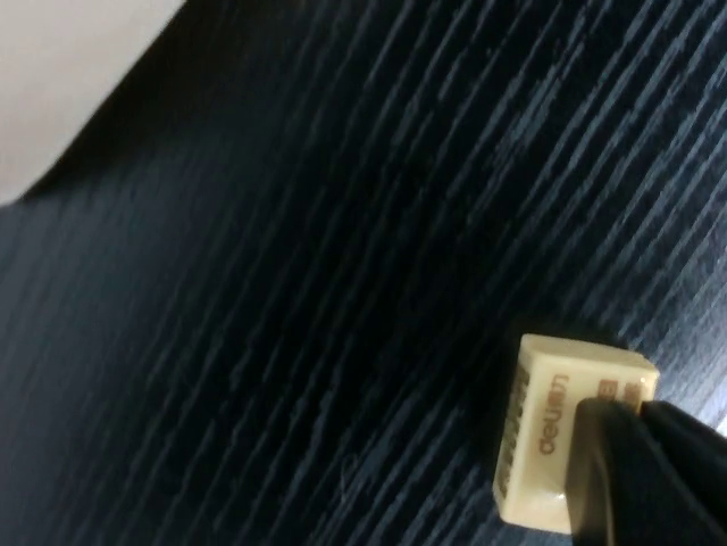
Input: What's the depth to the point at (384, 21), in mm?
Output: 117 mm.
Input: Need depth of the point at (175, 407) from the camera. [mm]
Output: 132 mm.
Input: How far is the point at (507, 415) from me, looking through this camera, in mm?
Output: 126 mm.
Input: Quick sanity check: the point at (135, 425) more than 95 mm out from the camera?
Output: Yep.
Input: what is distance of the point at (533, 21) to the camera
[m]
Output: 0.117 m.
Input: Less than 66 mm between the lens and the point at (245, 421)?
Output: Nope.
